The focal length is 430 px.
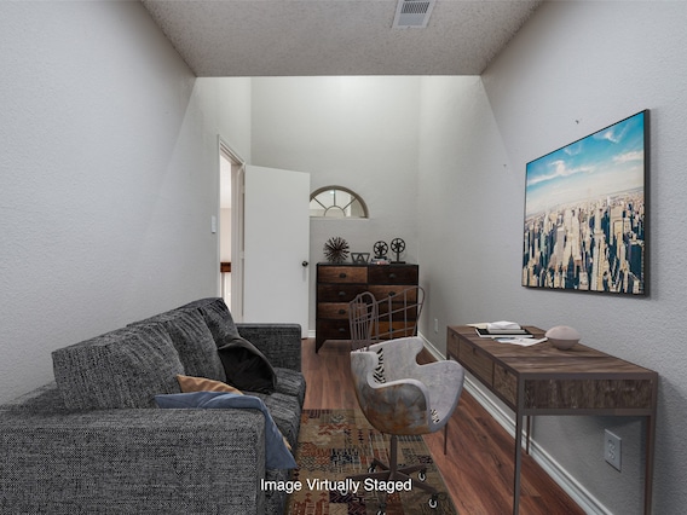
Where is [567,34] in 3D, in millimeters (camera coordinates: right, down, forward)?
(1096, -1092, 2134)

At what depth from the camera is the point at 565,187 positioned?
82.0 inches

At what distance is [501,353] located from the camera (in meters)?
1.77

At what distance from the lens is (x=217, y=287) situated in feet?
12.8

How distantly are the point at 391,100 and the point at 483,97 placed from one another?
8.02ft

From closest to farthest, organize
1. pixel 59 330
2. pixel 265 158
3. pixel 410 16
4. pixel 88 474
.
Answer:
pixel 88 474 → pixel 59 330 → pixel 410 16 → pixel 265 158

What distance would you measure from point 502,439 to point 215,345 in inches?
70.7

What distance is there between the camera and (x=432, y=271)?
479 centimetres

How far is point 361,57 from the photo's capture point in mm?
2938

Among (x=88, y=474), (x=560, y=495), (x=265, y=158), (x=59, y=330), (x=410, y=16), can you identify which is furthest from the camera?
(x=265, y=158)

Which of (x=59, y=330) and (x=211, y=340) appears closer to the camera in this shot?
(x=59, y=330)

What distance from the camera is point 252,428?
1.12 m

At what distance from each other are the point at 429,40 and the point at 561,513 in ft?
8.61

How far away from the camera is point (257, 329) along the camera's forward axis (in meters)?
2.66

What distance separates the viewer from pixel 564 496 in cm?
203

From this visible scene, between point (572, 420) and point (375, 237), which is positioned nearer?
point (572, 420)

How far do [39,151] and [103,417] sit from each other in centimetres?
100

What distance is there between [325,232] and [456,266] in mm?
2075

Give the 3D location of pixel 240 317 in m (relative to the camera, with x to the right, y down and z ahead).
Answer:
(-1.19, 0.69, 4.94)

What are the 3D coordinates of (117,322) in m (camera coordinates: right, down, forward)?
(-1.12, 0.32, 2.13)

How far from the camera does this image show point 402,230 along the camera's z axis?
5537 millimetres

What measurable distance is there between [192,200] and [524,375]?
2.61 metres
